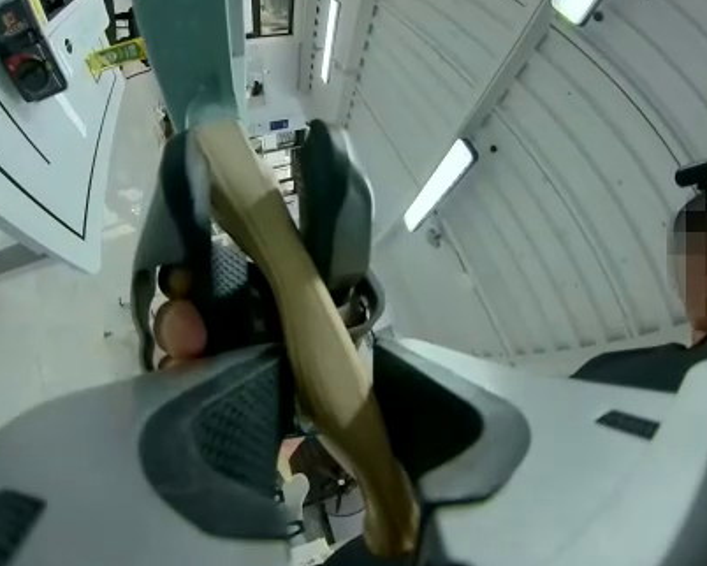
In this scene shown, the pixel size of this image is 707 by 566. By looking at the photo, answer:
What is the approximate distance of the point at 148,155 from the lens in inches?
91.91

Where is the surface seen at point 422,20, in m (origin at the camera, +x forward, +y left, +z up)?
(1.575, -0.686, 2.228)

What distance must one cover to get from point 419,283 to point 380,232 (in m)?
0.876

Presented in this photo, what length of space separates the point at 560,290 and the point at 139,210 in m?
3.602

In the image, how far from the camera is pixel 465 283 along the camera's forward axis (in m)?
2.601

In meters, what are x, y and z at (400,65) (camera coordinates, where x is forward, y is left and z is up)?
(2.107, -0.533, 2.161)

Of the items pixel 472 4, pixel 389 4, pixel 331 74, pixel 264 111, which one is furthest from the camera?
pixel 264 111

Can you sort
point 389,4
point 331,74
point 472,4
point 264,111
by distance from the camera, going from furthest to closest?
point 264,111
point 331,74
point 389,4
point 472,4

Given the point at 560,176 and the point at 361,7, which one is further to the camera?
the point at 361,7

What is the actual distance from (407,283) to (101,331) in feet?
10.784

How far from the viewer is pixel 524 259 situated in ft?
6.163

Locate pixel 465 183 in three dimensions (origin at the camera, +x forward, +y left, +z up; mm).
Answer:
(2103, -981, 815)

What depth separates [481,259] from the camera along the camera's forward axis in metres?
2.294

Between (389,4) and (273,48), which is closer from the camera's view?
(389,4)

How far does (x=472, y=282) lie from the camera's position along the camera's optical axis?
8.245ft

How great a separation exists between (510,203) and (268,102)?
4343mm

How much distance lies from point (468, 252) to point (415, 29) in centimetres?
216.1

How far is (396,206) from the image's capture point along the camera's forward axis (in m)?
3.191

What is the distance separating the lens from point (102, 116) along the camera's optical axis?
34.5cm

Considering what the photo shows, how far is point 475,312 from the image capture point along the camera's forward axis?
2.613 meters

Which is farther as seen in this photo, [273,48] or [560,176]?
[273,48]

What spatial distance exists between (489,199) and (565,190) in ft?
2.055

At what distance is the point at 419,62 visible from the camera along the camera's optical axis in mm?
1884
